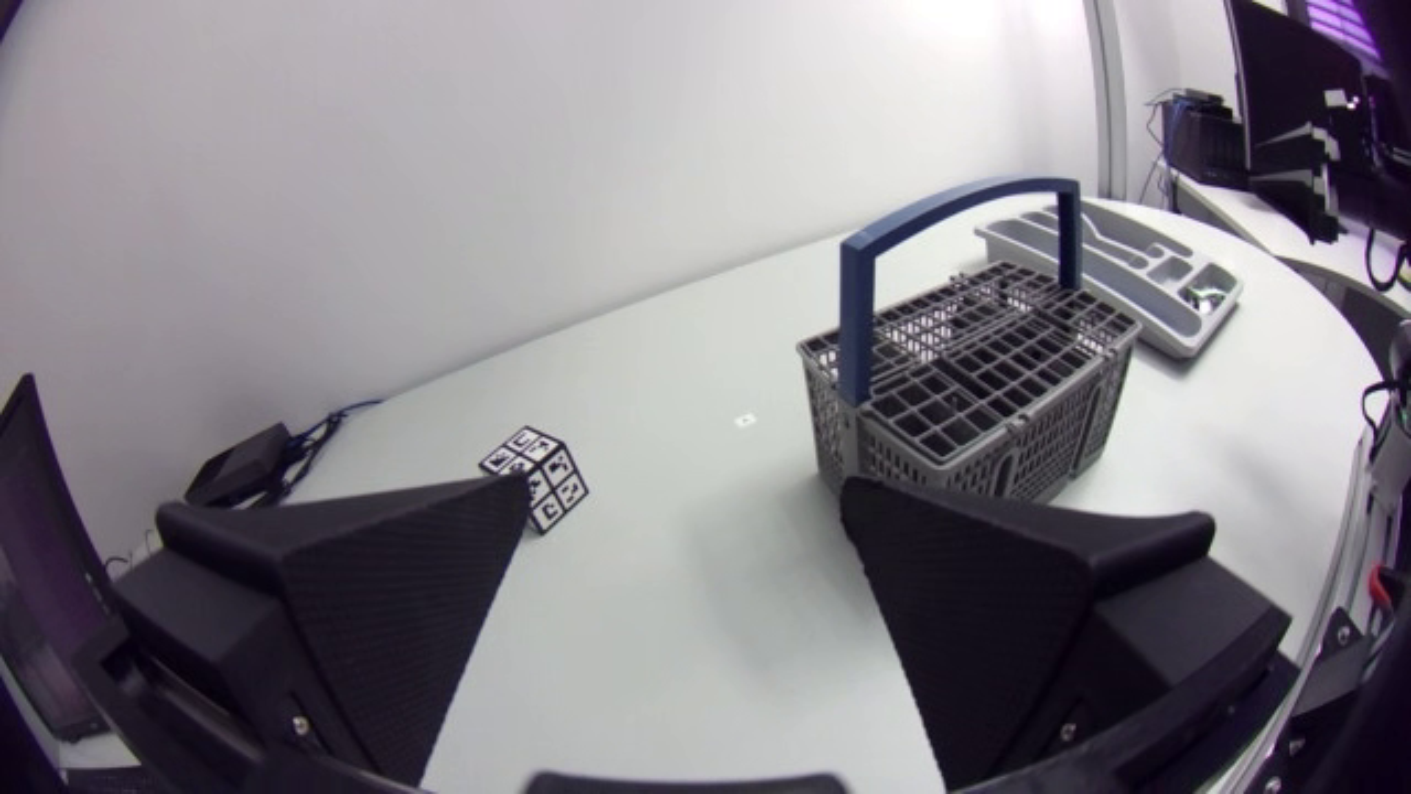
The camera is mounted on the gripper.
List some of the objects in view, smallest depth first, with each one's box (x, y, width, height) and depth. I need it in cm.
1. gray dishwasher cutlery basket: [798, 179, 342, 322]; 24.1 cm
2. black and white cube: [481, 426, 108, 108]; 40.2 cm

